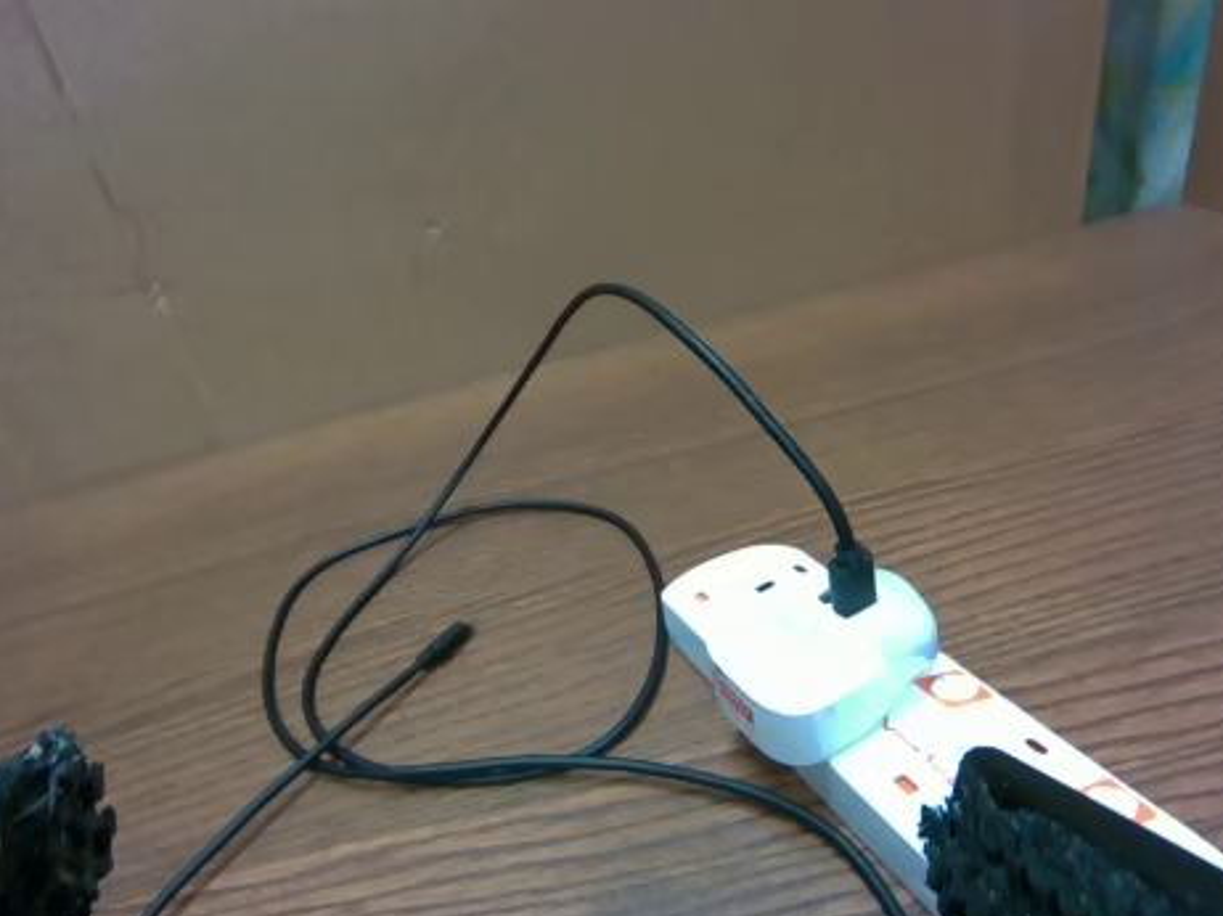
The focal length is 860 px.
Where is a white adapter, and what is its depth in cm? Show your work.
Pixel: (845, 697)
Endpoints: (875, 853), (1005, 699)
Apparent size = √((1005 - 875)² + (853 - 699)²) = 202 px
True size ≈ 6.4 cm
Distance = focal length · true size / apparent size = 860 · 6.4 / 202 = 27.2 cm
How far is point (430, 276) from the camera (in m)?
0.599
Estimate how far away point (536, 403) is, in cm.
57.6
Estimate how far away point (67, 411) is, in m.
0.607
